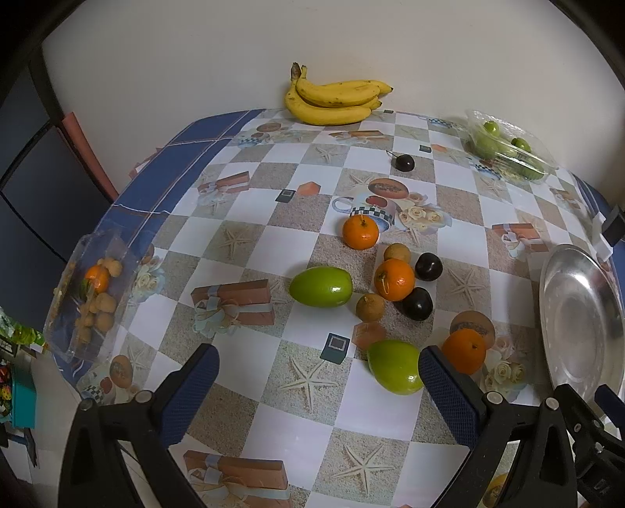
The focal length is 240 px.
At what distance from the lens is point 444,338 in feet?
0.630

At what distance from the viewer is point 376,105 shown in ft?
1.337

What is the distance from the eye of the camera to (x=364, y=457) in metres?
0.150

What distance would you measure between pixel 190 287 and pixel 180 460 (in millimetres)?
193

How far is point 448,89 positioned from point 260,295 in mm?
530

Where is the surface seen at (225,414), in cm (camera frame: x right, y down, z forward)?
(-8.1, 12.5, 17.8)

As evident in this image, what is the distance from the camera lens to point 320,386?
0.186m

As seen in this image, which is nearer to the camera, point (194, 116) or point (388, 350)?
point (388, 350)

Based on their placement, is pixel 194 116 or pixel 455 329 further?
pixel 194 116

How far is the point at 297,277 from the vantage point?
21.0 cm

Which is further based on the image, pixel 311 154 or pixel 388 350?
pixel 311 154

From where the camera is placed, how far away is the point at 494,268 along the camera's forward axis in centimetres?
21.7

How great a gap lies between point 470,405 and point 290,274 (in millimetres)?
204

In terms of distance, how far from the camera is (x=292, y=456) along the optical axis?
0.156 metres

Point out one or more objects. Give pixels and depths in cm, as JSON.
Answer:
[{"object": "lone plum", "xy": [404, 162], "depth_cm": 29.1}]

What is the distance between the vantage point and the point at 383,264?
20.4 cm

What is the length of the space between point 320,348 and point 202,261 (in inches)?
6.85

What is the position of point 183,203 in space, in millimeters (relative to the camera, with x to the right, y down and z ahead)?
(-215, -116, 331)
